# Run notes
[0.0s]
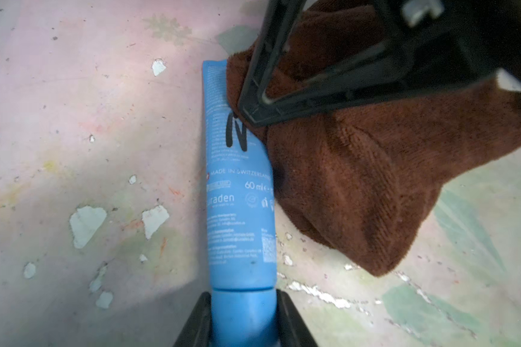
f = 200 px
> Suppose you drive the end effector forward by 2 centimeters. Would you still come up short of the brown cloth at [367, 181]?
No.
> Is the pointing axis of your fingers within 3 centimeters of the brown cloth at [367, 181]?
No.
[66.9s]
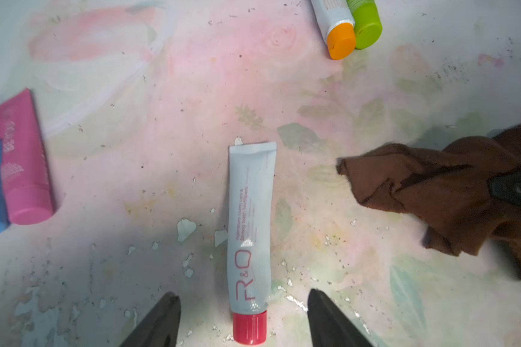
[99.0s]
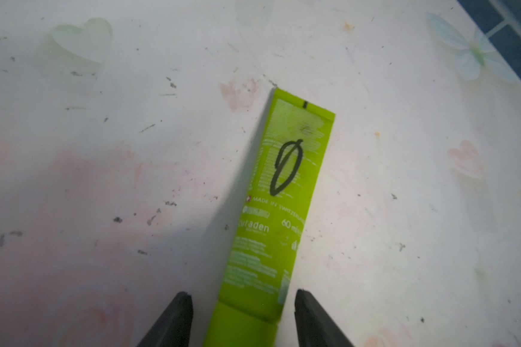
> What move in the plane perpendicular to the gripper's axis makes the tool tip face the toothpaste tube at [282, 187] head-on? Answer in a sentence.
Jog 2.2 centimeters right and 3.2 centimeters up.
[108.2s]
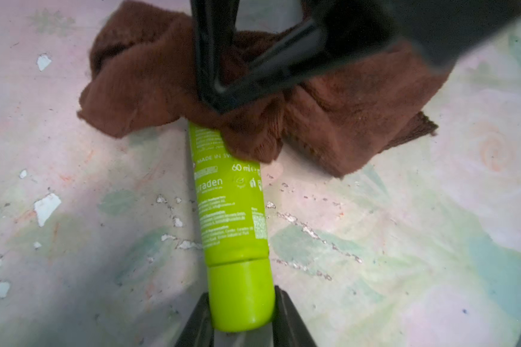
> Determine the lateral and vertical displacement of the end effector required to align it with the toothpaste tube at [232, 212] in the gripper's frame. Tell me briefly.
Roughly 0.5 centimeters left and 3.6 centimeters up.
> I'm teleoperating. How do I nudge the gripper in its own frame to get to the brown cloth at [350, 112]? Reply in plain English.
5.7 centimeters right, 6.9 centimeters up and 4.7 centimeters forward in the hand's frame.
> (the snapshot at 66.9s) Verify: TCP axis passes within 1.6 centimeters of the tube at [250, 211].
No.
